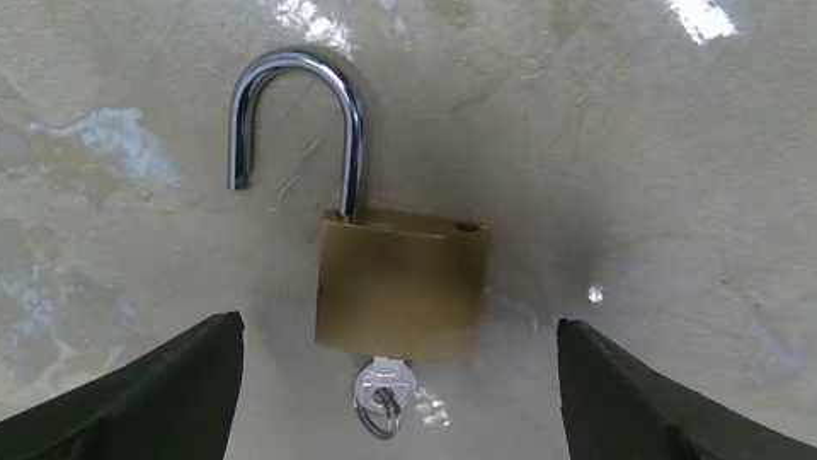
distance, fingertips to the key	3 cm
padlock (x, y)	x=400, y=288
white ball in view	no
